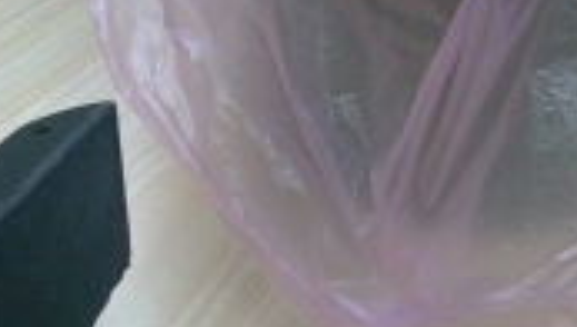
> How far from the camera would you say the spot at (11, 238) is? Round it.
I'd say 0.07 metres.
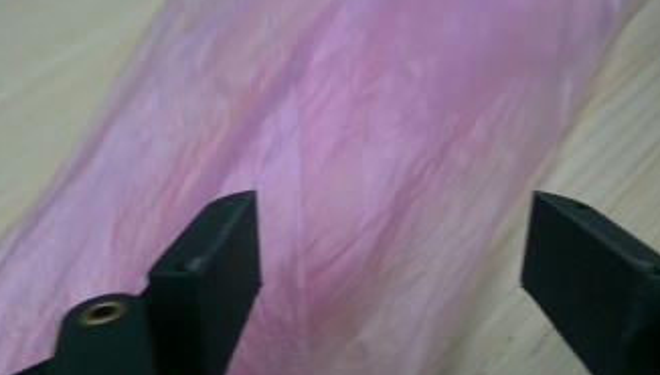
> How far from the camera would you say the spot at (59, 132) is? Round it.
I'd say 0.19 metres.
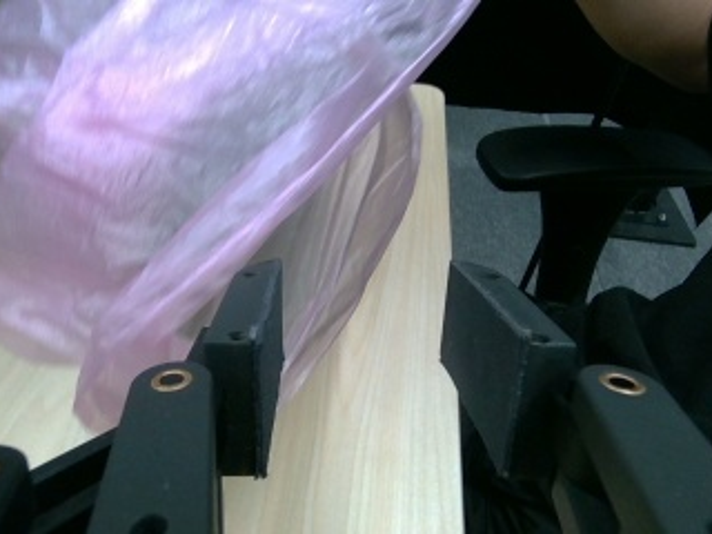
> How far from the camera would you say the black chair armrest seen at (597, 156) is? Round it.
I'd say 0.52 metres.
